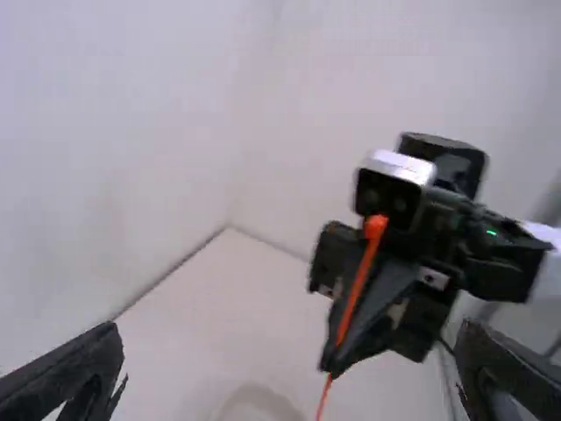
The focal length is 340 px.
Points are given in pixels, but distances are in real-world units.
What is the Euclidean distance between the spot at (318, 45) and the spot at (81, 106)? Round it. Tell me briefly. Around 62 cm.
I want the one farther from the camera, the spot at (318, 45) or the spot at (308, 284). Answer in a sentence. The farther one is the spot at (318, 45).
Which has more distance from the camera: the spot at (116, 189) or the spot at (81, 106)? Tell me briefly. the spot at (116, 189)
